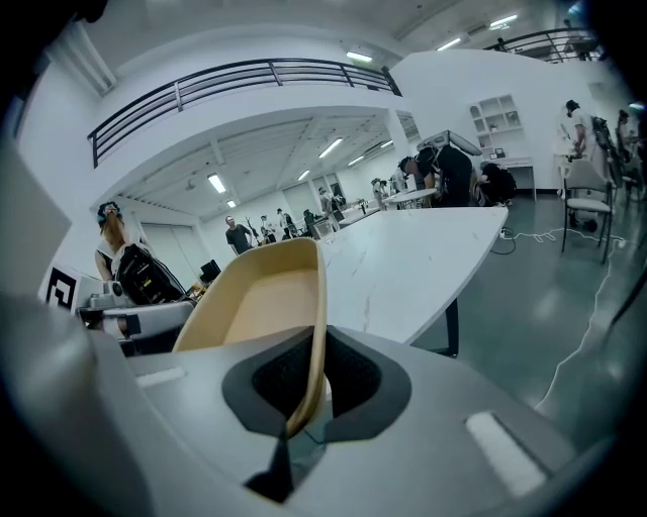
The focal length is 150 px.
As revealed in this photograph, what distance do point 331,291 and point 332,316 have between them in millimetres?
83

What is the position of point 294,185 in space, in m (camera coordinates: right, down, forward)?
(-1.015, -2.400, 4.907)

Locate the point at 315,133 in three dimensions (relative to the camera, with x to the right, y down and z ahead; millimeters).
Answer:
(-214, -3065, 3253)

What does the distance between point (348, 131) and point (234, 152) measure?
3226 millimetres

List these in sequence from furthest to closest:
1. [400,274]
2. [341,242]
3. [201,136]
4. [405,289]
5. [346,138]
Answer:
[346,138] > [201,136] > [341,242] > [400,274] > [405,289]

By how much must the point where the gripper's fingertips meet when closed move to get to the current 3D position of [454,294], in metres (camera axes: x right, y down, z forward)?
(0.211, 0.008, 0.088)

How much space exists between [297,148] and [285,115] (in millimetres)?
1530

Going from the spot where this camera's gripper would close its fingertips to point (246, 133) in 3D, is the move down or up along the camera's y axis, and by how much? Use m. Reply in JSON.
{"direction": "up", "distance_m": 2.221}

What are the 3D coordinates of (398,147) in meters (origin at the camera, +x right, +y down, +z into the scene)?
(1.629, -2.362, 2.757)

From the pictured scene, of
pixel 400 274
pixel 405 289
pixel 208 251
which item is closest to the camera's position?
pixel 405 289

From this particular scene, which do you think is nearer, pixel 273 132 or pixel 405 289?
pixel 405 289

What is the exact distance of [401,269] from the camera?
31.0cm

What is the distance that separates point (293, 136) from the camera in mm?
2995

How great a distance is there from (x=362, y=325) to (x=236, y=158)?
3940 mm

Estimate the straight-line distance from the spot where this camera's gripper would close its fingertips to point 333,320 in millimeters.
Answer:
160

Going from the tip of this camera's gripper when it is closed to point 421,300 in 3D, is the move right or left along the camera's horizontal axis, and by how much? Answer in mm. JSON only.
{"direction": "right", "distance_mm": 158}

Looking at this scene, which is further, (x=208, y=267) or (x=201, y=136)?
(x=208, y=267)

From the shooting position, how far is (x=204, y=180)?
2860 millimetres

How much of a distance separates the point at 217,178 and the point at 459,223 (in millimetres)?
3701

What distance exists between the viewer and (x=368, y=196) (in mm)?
5318

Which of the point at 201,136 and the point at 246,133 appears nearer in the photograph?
the point at 201,136

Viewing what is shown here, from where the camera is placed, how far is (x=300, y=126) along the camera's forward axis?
8.778 ft

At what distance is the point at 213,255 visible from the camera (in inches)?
196.71

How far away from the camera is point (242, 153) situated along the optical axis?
272.6 cm

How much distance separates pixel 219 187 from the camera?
3.027 meters

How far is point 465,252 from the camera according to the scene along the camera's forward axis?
0.253m

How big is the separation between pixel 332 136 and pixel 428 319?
5.025 m
